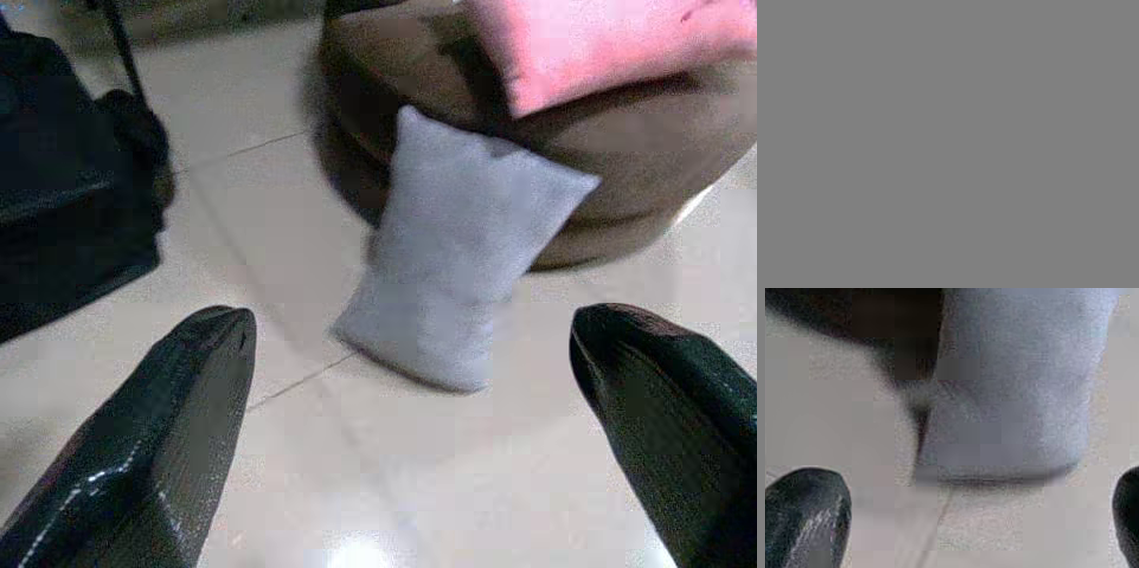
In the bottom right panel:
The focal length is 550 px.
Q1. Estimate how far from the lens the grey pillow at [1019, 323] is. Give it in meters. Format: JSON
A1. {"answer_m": 0.673}

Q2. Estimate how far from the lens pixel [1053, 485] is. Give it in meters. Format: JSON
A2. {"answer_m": 0.836}

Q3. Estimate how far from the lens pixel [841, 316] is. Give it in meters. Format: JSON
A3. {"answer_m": 0.909}

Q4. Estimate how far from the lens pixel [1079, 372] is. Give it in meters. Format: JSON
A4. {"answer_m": 0.729}

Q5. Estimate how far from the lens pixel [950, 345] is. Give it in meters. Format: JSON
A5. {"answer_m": 0.722}

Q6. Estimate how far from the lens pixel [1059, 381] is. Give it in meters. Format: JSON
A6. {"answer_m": 0.720}

